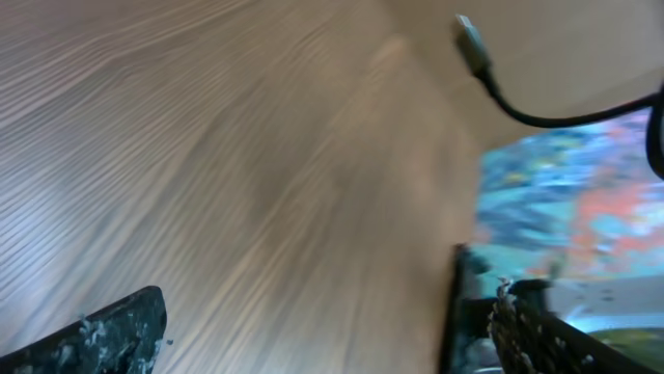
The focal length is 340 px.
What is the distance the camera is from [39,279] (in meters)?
0.24

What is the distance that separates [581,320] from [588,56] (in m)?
0.61

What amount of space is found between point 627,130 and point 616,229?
0.35 meters

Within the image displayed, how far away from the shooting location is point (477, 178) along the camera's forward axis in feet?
2.88

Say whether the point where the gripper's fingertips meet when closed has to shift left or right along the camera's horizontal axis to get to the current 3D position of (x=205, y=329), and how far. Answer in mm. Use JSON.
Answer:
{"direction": "left", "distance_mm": 116}

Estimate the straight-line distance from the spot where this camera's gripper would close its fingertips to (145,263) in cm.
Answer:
25.7

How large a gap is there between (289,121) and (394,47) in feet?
1.43

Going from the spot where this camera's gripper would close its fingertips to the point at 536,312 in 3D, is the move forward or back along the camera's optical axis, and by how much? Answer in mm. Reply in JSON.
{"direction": "back", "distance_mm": 17}

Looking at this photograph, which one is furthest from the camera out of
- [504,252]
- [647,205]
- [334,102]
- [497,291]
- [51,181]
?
[504,252]

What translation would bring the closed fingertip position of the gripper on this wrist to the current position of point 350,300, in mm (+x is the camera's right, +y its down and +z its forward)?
(23, 115, 347)

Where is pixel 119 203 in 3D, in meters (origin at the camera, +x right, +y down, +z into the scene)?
(-0.186, 0.014, 0.292)

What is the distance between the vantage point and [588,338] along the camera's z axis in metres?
0.07

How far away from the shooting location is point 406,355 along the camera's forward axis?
48.4 cm

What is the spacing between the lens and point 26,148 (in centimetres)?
25.9

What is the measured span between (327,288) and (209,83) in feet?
0.94

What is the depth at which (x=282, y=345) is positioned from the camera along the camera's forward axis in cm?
35.8

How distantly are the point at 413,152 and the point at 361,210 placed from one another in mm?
232

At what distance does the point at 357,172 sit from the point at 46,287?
39.5 cm

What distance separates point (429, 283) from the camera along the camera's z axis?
57.8 centimetres

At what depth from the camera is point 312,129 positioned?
1.625ft

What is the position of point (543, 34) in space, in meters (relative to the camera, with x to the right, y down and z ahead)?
(0.466, -0.338, 0.740)

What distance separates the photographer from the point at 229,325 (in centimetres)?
32.5

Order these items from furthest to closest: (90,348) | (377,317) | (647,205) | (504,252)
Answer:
1. (504,252)
2. (647,205)
3. (377,317)
4. (90,348)

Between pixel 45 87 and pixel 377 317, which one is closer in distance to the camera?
pixel 45 87

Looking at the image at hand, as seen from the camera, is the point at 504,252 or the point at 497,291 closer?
the point at 497,291

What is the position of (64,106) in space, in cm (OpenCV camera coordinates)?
(-22.9, -6.9, 28.5)
